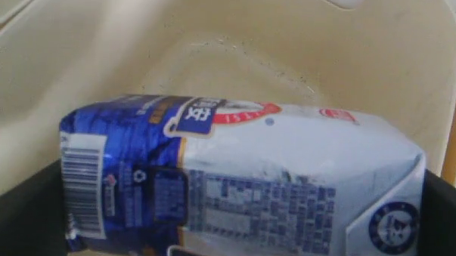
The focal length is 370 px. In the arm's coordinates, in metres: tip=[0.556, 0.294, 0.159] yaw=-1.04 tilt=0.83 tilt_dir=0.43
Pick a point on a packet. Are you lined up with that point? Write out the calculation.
Packet: at (291, 191)
Going straight down, the gripper lands at: (239, 184)
Gap right in the picture ≈ 0.007 m
Gap up in the picture ≈ -0.009 m
Picture right, in the arm's axes = (cos(yaw), sin(yaw)) = (cos(-1.04), sin(-1.04)) = (0.506, -0.862)
Picture up, in the arm's axes = (-sin(yaw), cos(yaw)) = (0.862, 0.506)
Move = gap right · picture right + gap up · picture up = 0.007 · (0.506, -0.862) + (-0.009) · (0.862, 0.506) = (-0.004, -0.011) m
Goal = tip + move = (0.556, 0.294) + (-0.004, -0.011) = (0.552, 0.283) m
Length of the move = √((-0.004)² + (-0.011)²) = 0.012 m
Lined up (within 0.02 m)? 0.012 < 0.02, so yes
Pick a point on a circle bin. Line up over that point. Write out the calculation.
Circle bin: at (170, 8)
Going straight down, the gripper lands at: (239, 184)
Gap right in the picture ≈ -0.037 m
Gap up in the picture ≈ 0.140 m
Picture right, in the arm's axes = (cos(yaw), sin(yaw)) = (cos(-1.04), sin(-1.04)) = (0.506, -0.862)
Picture up, in the arm's axes = (-sin(yaw), cos(yaw)) = (0.862, 0.506)
Move = gap right · picture right + gap up · picture up = -0.037 · (0.506, -0.862) + 0.140 · (0.862, 0.506) = (0.102, 0.103) m
Goal = tip + move = (0.556, 0.294) + (0.102, 0.103) = (0.658, 0.397) m
Length of the move = √(0.102² + 0.103²) = 0.145 m
Already lined up (within 0.02 m)? 0.145 ≥ 0.02, so no
